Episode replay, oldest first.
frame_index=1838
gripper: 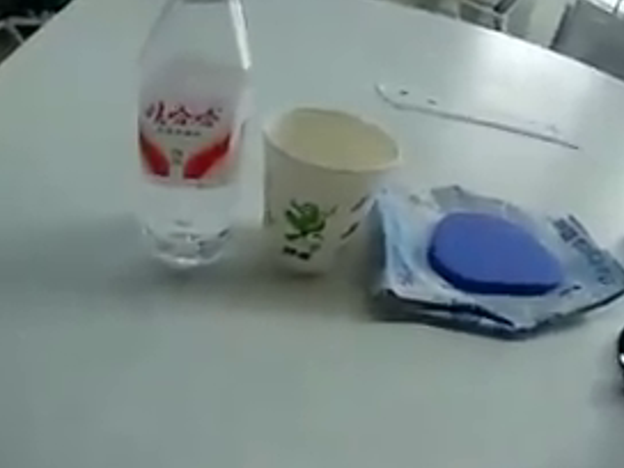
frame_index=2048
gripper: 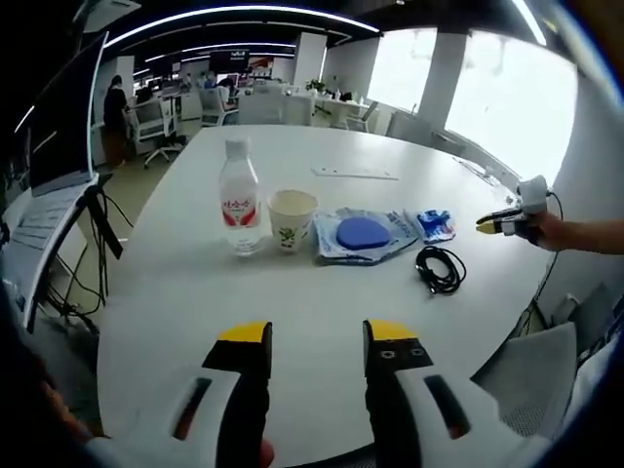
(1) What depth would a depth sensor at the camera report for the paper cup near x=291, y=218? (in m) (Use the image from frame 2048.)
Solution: Roughly 0.280 m
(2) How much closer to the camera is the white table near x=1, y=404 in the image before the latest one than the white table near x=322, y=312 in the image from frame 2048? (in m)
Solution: 0.073 m
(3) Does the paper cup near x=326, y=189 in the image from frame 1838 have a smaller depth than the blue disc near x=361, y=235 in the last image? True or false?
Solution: True
